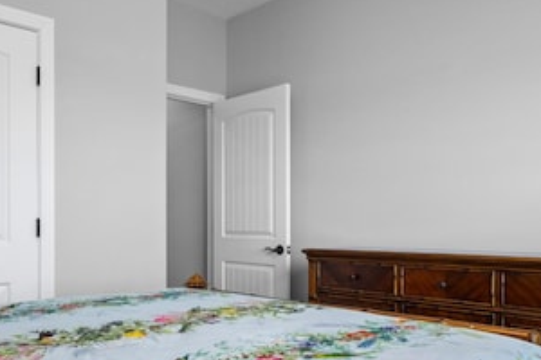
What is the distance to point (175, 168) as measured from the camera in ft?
17.1

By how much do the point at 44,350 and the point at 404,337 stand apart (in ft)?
2.57

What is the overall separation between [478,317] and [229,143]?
2.33 metres

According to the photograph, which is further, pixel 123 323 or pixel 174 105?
pixel 174 105

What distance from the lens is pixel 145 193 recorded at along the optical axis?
3278 millimetres

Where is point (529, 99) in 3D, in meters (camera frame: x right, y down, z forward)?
(1.32, -0.40, 2.89)

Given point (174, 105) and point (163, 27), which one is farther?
point (174, 105)

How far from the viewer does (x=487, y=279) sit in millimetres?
2403

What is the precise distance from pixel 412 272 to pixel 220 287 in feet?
6.43

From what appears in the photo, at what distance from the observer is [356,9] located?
12.2 feet

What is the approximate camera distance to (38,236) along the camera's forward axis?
2.81m

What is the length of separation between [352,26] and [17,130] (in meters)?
2.20

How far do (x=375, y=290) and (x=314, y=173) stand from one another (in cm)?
126

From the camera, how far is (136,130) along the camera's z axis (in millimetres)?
3273

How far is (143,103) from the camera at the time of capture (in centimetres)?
332

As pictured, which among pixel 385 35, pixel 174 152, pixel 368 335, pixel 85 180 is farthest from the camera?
pixel 174 152

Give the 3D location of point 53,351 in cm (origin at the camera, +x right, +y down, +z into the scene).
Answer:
(-45, 36, 109)

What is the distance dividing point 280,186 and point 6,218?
1.78 metres

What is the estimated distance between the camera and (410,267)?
267 centimetres

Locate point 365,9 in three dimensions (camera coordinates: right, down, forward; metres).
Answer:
(0.61, -1.09, 3.68)

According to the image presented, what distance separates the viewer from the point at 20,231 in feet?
9.04

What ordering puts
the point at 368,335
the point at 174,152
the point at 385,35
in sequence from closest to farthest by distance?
the point at 368,335, the point at 385,35, the point at 174,152

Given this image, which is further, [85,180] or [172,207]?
[172,207]
